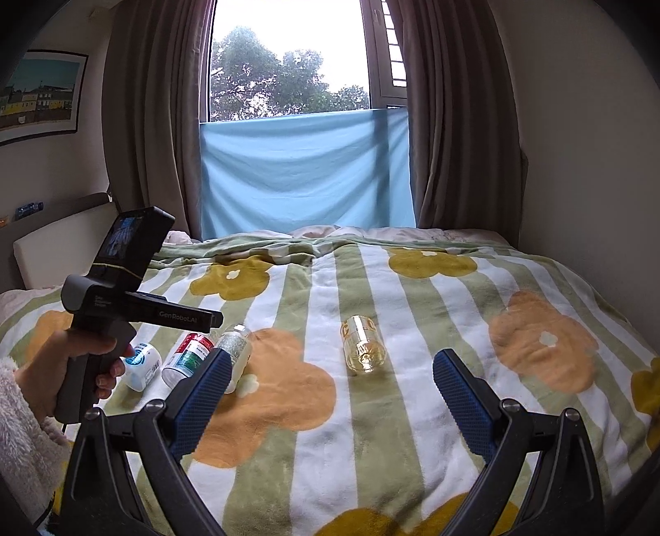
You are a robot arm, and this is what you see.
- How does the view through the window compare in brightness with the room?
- The sky outside is much brighter than the room, and looks washed out.
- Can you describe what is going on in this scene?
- A bed with a striped, flowery cover sits in front of a window with curtains. A hand on the left holds a black handheld device near a few containers, and a clear container lies by itself near the middle of the bed. Two dark gripper jaws reach in from the bottom of the view.
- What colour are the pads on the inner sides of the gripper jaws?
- They are dark blue.
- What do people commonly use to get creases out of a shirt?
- A clothes iron
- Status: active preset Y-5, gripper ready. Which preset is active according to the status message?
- The active preset is Y-5.
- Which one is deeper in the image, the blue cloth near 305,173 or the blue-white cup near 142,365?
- The blue cloth lies farther out.
